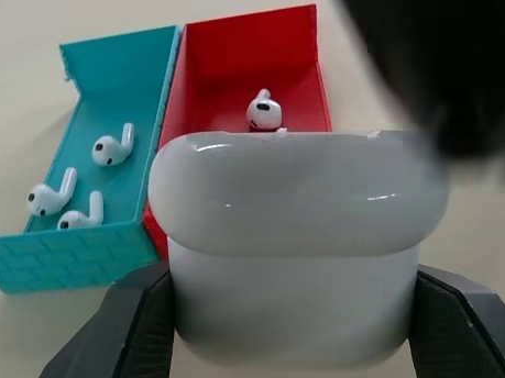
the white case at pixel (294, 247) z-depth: 0.077 m
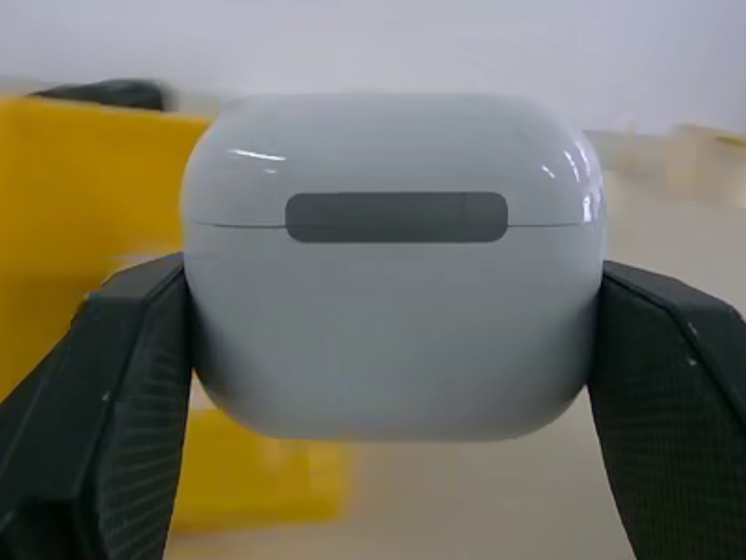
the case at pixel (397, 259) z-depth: 0.086 m
